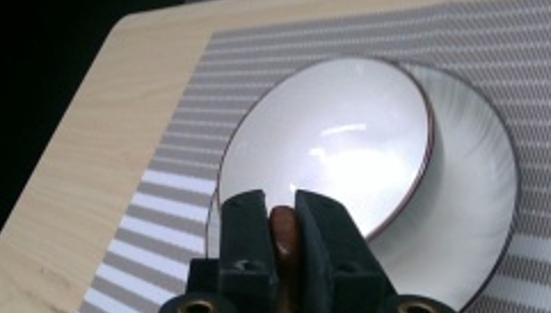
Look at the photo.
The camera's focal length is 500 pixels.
Can you tell me whether the point at (x=485, y=204) or the point at (x=152, y=140) is closer to the camera?
The point at (x=485, y=204).

Is it the case that the point at (x=35, y=183) lies farther from the camera than the point at (x=435, y=273)? Write 1 for yes and 0 for no.
1

distance camera the point at (x=282, y=87)
Approx. 28.0 cm.

